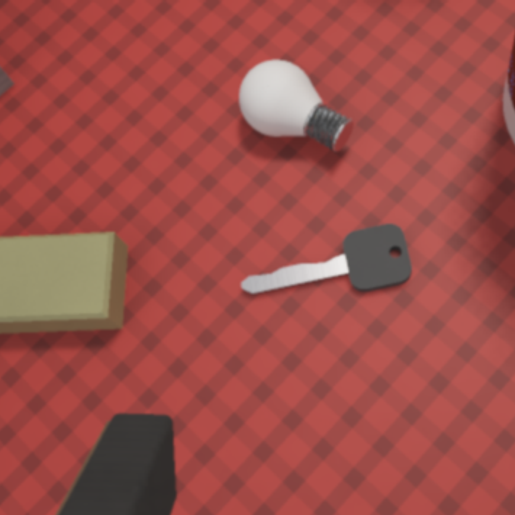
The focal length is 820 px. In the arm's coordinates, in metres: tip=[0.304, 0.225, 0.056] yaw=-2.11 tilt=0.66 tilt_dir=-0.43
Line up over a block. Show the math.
Block: at (25, 285)
Where the gripper would land if lowered straight down: (404, 496)
Offset right in the picture ≈ -0.115 m
Offset up in the picture ≈ 0.060 m
Picture right, in the arm's axes = (cos(yaw), sin(yaw)) = (cos(-2.11), sin(-2.11)) = (-0.513, -0.858)
Picture up, in the arm's axes = (-sin(yaw), cos(yaw)) = (0.858, -0.513)
Move = offset right · picture right + offset up · picture up = -0.115 · (-0.513, -0.858) + 0.060 · (0.858, -0.513) = (0.110, 0.068) m
New position = tip + move = (0.304, 0.225) + (0.110, 0.068) = (0.414, 0.293) m
Distance to move = √(0.110² + 0.068²) = 0.129 m
Lined up before moving (within 0.02 m)? 0.129 ≥ 0.02, so no
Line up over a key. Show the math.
Key: at (356, 263)
Where the gripper would land if lowered straight down: (404, 496)
Offset right in the picture ≈ -0.014 m
Offset up in the picture ≈ 0.071 m
Picture right, in the arm's axes = (cos(yaw), sin(yaw)) = (cos(-2.11), sin(-2.11)) = (-0.513, -0.858)
Picture up, in the arm's axes = (-sin(yaw), cos(yaw)) = (0.858, -0.513)
Move = offset right · picture right + offset up · picture up = -0.014 · (-0.513, -0.858) + 0.071 · (0.858, -0.513) = (0.068, -0.024) m
New position = tip + move = (0.304, 0.225) + (0.068, -0.024) = (0.372, 0.201) m
Distance to move = √(0.068² + (-0.024)²) = 0.072 m
Lined up before moving (within 0.02 m)? 0.072 ≥ 0.02, so no
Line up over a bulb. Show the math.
Bulb: at (290, 106)
Where the gripper would land if lowered straight down: (404, 496)
Offset right in the picture ≈ -0.035 m
Offset up in the picture ≈ 0.117 m
Picture right, in the arm's axes = (cos(yaw), sin(yaw)) = (cos(-2.11), sin(-2.11)) = (-0.513, -0.858)
Picture up, in the arm's axes = (-sin(yaw), cos(yaw)) = (0.858, -0.513)
Move = offset right · picture right + offset up · picture up = -0.035 · (-0.513, -0.858) + 0.117 · (0.858, -0.513) = (0.118, -0.030) m
New position = tip + move = (0.304, 0.225) + (0.118, -0.030) = (0.422, 0.195) m
Distance to move = √(0.118² + (-0.030)²) = 0.122 m
Lined up before moving (within 0.02 m)? 0.122 ≥ 0.02, so no
